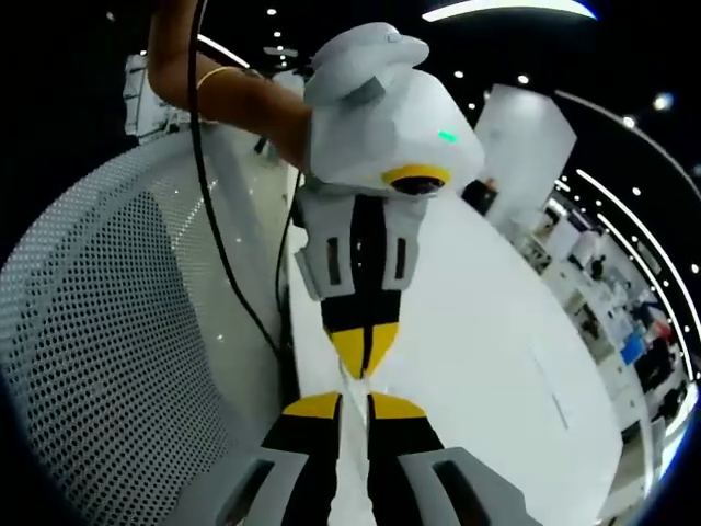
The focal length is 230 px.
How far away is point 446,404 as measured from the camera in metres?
0.242

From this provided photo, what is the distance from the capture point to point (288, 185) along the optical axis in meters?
0.469

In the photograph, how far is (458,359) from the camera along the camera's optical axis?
29.0 centimetres

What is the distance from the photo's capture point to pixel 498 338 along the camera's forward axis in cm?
33.4

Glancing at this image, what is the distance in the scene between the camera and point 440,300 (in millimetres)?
357

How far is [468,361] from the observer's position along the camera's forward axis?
0.293 meters

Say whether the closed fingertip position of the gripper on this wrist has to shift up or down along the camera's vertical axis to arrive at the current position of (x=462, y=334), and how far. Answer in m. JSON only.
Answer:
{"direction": "down", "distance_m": 0.041}

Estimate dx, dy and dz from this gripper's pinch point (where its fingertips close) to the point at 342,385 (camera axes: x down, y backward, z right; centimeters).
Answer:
(6.9, -10.8, -2.3)

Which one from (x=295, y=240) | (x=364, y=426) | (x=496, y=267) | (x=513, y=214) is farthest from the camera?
(x=513, y=214)

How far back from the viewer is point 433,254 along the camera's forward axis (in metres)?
0.432

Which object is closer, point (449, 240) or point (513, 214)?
point (449, 240)

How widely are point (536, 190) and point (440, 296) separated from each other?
2.141 meters

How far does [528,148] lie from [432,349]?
2.309m

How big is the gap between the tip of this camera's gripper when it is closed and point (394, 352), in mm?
163

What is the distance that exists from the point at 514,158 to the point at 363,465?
2404 millimetres

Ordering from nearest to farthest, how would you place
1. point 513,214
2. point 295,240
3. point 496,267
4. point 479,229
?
1. point 295,240
2. point 496,267
3. point 479,229
4. point 513,214

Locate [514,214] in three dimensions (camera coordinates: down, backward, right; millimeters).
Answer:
(-257, -807, 706)

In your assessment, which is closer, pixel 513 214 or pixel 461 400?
pixel 461 400

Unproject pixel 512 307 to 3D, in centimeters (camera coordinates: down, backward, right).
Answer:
(7.2, -39.7, 33.4)

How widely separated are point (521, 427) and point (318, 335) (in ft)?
1.163

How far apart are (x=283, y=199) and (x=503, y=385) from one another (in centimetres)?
51.8

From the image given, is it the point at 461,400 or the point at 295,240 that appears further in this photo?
the point at 295,240

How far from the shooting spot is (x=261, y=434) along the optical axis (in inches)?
7.03

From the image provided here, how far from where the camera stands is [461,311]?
0.353 metres

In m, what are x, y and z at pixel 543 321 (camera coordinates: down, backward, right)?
(0.115, -0.400, 0.453)

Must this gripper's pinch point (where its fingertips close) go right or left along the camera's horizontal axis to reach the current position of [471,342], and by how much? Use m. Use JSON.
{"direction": "right", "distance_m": 0.175}

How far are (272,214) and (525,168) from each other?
2.286 m
